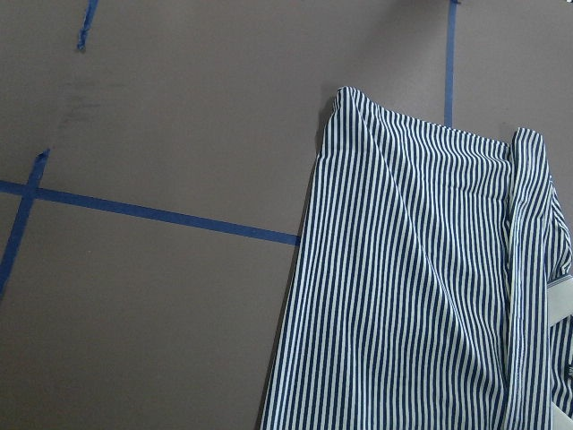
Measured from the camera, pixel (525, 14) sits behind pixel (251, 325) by 16.9 cm.
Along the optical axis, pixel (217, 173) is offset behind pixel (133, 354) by 5.4 cm.
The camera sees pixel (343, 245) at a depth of 41.4 cm.
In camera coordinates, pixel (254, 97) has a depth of 43.2 cm.
